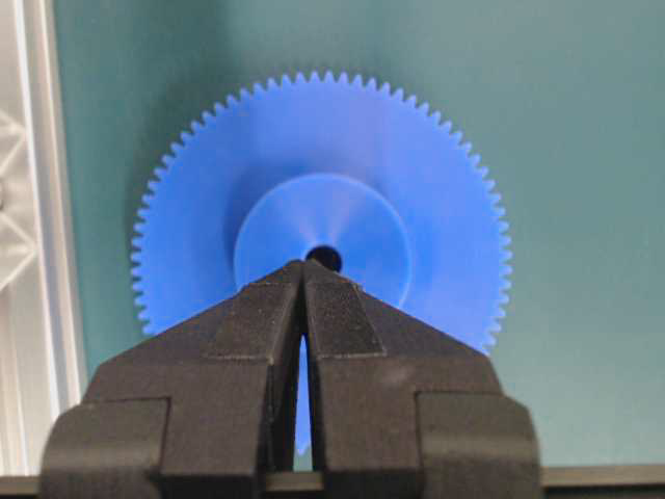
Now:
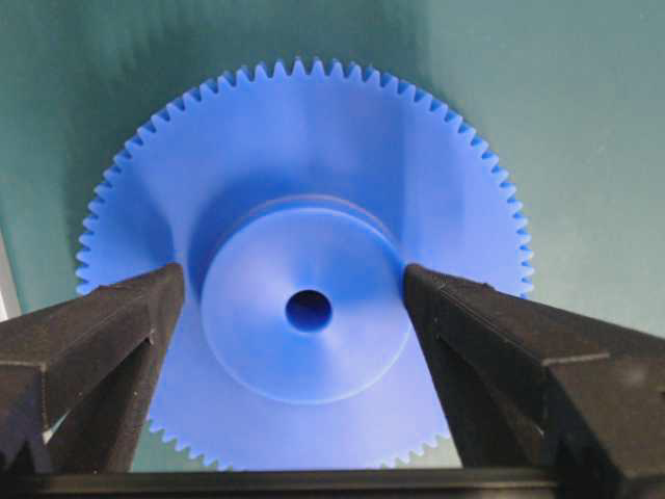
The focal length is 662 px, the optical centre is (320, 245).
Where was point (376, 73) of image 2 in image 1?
[373, 80]
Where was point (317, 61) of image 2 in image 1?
[328, 72]
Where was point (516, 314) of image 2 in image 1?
on the gripper
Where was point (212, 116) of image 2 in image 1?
[249, 114]
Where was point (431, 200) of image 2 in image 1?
[421, 178]
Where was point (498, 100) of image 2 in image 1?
[468, 113]
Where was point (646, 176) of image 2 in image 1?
[594, 172]
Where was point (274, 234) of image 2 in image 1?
[296, 197]
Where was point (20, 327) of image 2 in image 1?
on the gripper
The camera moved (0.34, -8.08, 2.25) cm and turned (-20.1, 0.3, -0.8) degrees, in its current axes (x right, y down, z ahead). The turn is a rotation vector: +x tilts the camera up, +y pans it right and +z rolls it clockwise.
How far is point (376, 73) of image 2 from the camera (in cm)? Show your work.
Same point in image 1: (373, 80)
Lens distortion: small
With the camera's turn undone = (373, 80) rotated by (20.1, -0.3, 0.8) degrees = (383, -202)
Parallax in y = -202 − 73 = -275 px
Pixels from centre = -202 − 245 = -447 px
Depth = (focal length × move down − pixels from centre × move ahead) / parallax = (662 × (-8.08) − (-447) × 2.25) / (-275) = (-5348.96 − (-1005.75)) / (-275) = -4343.21 / (-275) = 15.8 cm
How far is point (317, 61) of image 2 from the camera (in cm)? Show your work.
Same point in image 1: (328, 72)
Lens distortion: small
With the camera's turn undone = (328, 72) rotated by (20.1, -0.3, 0.8) degrees = (330, -214)
Parallax in y = -214 − 61 = -275 px
Pixels from centre = -214 − 245 = -459 px
Depth = (focal length × move down − pixels from centre × move ahead) / parallax = (662 × (-8.08) − (-459) × 2.25) / (-275) = (-5348.96 − (-1032.75)) / (-275) = -4316.21 / (-275) = 15.7 cm
